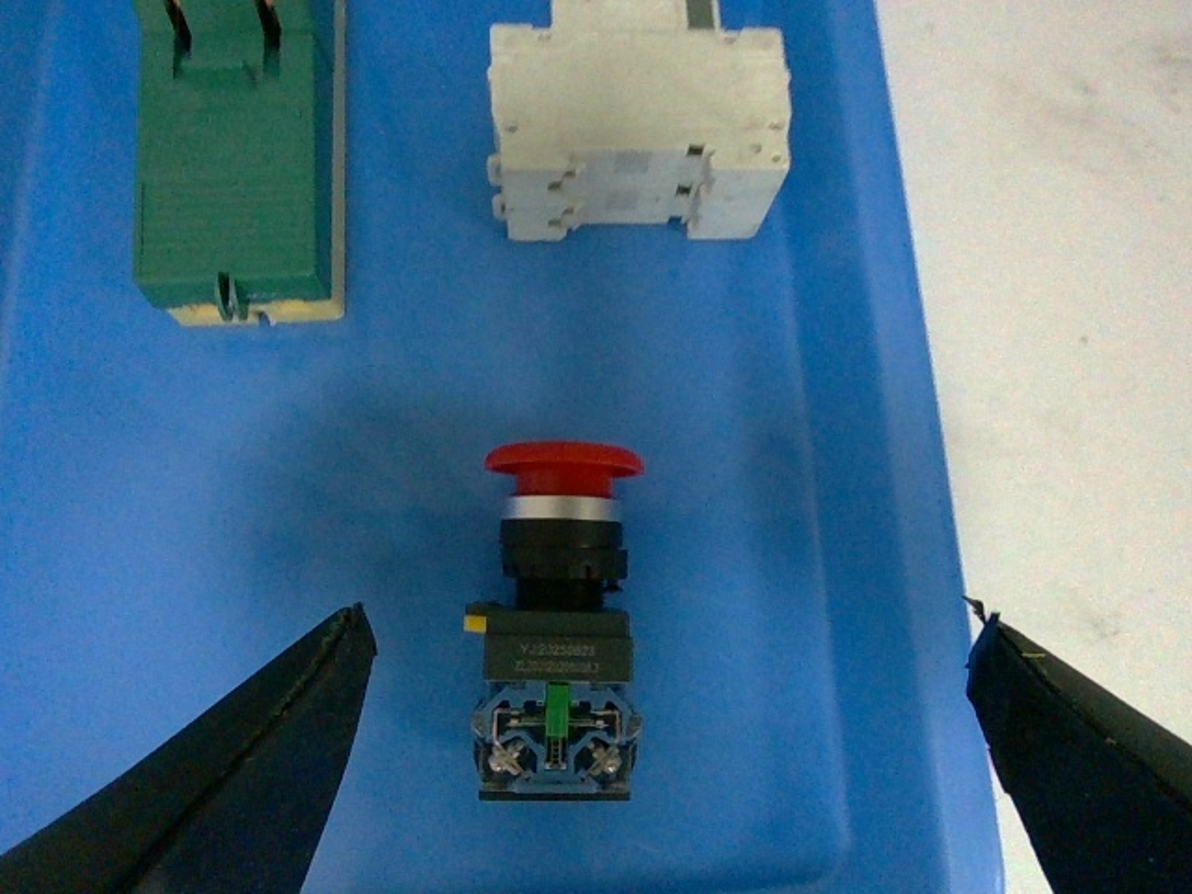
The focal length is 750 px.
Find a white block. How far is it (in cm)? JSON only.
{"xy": [636, 120], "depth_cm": 17.8}
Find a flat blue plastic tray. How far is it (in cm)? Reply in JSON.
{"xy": [168, 524], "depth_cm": 18.6}
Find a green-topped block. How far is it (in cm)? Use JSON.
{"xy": [235, 161], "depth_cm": 17.5}
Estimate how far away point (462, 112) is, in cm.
21.6
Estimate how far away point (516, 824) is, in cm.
17.3
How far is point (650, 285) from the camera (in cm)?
20.8
